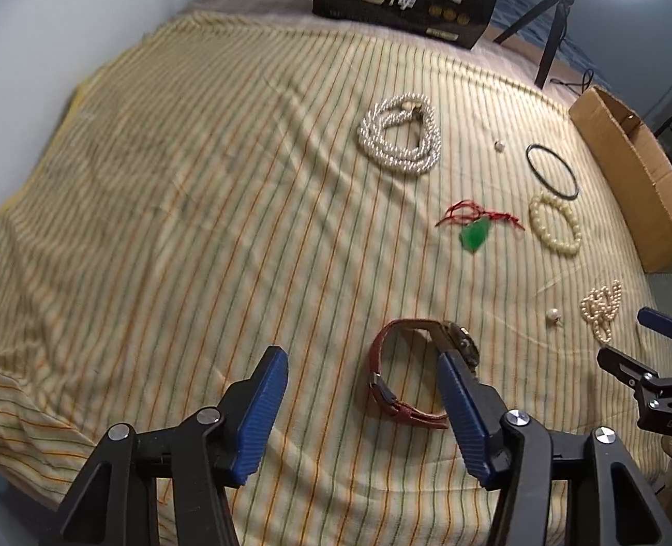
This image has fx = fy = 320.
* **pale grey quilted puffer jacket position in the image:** can't see any pale grey quilted puffer jacket
